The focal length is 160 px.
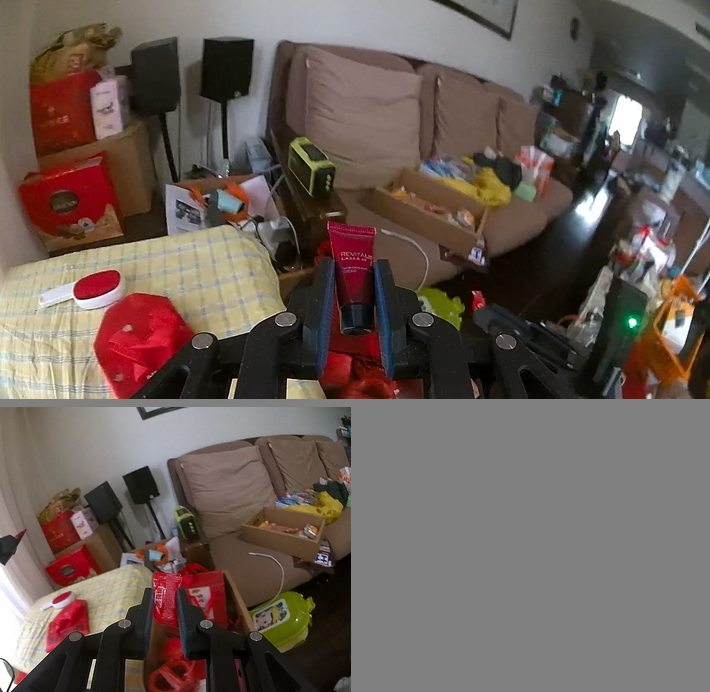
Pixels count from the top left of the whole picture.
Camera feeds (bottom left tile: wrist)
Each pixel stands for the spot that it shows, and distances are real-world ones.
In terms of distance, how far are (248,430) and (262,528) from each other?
97.1cm

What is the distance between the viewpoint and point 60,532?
2.675 feet

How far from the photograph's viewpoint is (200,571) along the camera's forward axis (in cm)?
50.1

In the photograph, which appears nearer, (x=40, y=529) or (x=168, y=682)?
(x=168, y=682)

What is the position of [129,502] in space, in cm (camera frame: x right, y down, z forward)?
(-34.5, -36.6, 118.0)

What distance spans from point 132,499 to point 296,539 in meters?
0.973

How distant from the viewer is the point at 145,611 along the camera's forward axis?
90mm

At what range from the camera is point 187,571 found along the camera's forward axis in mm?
498

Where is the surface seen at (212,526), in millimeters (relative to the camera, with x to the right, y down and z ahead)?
(205, -123, 870)

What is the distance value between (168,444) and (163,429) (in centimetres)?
12.8

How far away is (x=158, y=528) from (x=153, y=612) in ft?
3.546

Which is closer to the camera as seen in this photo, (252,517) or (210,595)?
(210,595)

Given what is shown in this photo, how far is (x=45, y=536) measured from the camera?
2.632 ft

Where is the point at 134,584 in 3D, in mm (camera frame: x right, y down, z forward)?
(-114, 99, 436)

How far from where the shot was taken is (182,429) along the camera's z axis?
96.5 cm

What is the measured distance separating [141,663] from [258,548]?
2.053 feet

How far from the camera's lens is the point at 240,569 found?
59.6 centimetres

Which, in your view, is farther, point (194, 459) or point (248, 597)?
point (194, 459)

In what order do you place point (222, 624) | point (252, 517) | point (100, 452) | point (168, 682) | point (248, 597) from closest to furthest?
point (168, 682) < point (222, 624) < point (248, 597) < point (252, 517) < point (100, 452)

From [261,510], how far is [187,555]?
529 millimetres

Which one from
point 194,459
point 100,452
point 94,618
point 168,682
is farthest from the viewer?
point 100,452

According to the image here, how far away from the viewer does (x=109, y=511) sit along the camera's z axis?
0.922m

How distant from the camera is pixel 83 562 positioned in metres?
0.809
